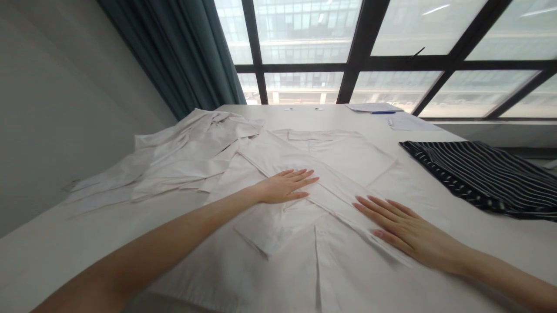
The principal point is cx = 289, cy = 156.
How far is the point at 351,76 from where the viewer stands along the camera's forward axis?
3.856 ft

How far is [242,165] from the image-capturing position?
38.0 cm

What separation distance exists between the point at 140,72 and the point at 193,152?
117.4cm

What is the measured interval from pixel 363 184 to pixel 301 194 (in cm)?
16.6

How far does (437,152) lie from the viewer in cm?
43.4

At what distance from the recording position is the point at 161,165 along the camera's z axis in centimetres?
35.1

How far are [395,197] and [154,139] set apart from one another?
748 mm

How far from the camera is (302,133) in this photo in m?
0.58

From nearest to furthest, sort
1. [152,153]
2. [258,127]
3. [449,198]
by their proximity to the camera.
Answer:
[449,198], [152,153], [258,127]

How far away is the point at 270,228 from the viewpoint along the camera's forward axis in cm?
25.4

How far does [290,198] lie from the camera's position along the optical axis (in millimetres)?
301

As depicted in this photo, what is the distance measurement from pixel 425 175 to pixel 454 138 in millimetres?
328

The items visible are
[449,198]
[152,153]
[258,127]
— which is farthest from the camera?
[258,127]

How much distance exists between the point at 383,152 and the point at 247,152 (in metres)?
0.45

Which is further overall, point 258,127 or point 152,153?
point 258,127

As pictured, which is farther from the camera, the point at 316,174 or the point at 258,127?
the point at 258,127

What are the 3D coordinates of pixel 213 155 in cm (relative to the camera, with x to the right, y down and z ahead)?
(-22.3, -0.5, 40.0)

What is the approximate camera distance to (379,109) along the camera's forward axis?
85.4 centimetres

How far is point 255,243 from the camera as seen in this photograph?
0.758 ft

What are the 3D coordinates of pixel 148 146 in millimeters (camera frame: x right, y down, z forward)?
(-451, -40, 434)

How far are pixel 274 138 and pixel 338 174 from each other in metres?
0.30

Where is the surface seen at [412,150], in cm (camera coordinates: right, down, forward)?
(41.8, -2.6, 46.1)
